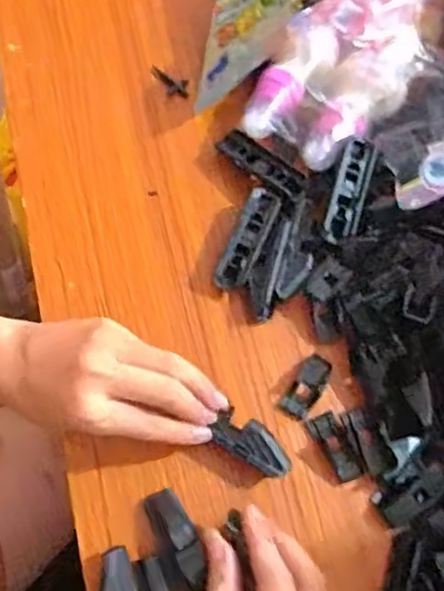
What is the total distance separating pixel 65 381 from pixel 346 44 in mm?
318

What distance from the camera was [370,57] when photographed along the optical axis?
448 millimetres

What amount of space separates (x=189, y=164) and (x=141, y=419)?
202mm

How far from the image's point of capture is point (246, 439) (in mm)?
379

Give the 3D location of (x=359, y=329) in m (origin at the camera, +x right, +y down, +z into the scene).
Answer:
(0.085, 0.021, 0.414)

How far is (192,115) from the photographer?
1.565 ft

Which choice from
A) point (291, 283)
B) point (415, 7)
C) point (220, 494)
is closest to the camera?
point (220, 494)

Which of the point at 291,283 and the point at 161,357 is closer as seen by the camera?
the point at 161,357

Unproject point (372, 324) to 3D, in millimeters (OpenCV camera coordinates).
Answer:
(93, 18, 414)

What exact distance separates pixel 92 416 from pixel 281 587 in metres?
0.123

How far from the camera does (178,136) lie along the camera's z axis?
47.1 cm

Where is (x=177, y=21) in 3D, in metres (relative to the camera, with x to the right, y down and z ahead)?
(-0.035, -0.214, 0.500)

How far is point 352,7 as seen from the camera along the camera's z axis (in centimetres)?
45.4

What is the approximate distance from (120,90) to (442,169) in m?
0.237

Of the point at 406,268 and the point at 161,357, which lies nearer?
the point at 161,357

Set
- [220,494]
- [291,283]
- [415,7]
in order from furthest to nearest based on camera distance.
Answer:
[415,7]
[291,283]
[220,494]

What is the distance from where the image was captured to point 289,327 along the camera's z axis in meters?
0.419

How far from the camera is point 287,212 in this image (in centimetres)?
43.1

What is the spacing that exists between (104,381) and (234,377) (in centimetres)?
10.8

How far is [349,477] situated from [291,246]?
0.147 meters

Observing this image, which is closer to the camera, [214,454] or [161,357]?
[161,357]

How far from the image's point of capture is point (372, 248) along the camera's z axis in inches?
16.59

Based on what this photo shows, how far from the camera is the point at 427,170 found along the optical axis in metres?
0.416
